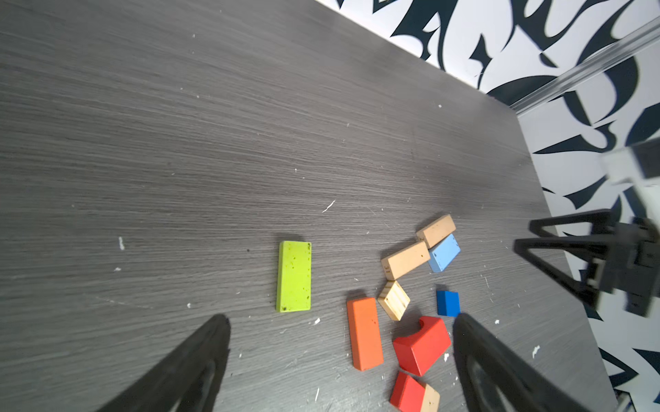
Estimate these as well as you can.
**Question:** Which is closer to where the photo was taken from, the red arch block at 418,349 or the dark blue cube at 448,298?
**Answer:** The red arch block sits closer.

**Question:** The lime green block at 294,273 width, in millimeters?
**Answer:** It's about 32 mm across.

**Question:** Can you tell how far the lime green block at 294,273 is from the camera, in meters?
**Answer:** Estimated at 0.221 m.

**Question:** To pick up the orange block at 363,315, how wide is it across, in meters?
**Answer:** Just about 0.032 m.

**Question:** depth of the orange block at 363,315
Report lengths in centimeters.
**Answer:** 24.4 cm or so.

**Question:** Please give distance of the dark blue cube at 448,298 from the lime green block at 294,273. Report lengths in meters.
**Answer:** Around 0.221 m, point to point.

